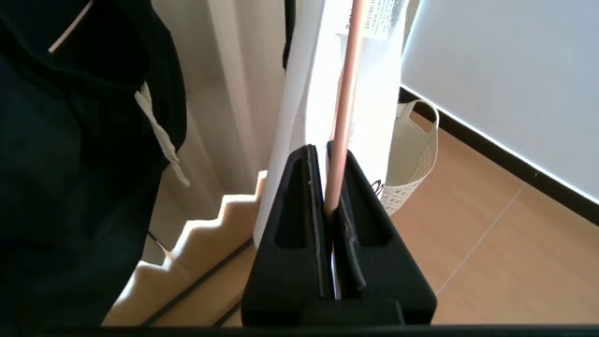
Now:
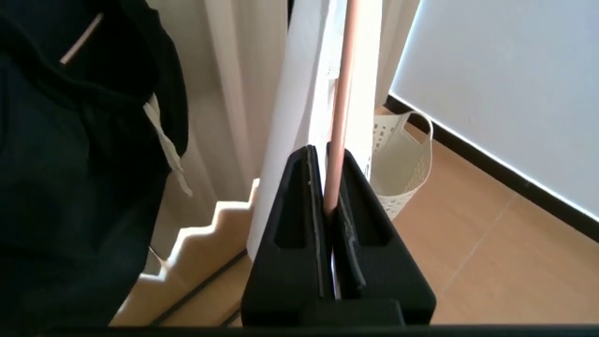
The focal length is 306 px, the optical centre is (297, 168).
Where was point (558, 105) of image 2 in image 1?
[569, 91]
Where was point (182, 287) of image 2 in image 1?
[187, 278]
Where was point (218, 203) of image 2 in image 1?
[224, 196]
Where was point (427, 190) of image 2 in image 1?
[433, 180]
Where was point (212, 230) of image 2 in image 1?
[219, 223]
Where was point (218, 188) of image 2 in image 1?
[224, 181]
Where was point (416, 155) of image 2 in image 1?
[421, 145]
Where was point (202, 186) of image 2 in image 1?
[208, 179]
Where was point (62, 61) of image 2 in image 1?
[49, 50]
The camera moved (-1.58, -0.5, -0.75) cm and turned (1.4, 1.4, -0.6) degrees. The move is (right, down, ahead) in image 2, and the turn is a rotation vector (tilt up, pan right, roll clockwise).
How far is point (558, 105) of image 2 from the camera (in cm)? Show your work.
Same point in image 1: (569, 91)
Lens distortion: small
With the camera's turn undone = (569, 91) rotated by (-1.4, -1.4, 0.6) degrees = (555, 103)
Shift in x = 555 − 558 = -3 px, too small to triangulate
Depth ≈ 105.4 cm
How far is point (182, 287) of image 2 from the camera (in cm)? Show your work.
Same point in image 1: (187, 278)
Lens distortion: small
With the camera's turn undone = (187, 278) rotated by (-1.4, -1.4, 0.6) degrees = (176, 286)
Shift in x = 176 − 182 = -6 px, too small to triangulate
Depth ≈ 112.2 cm
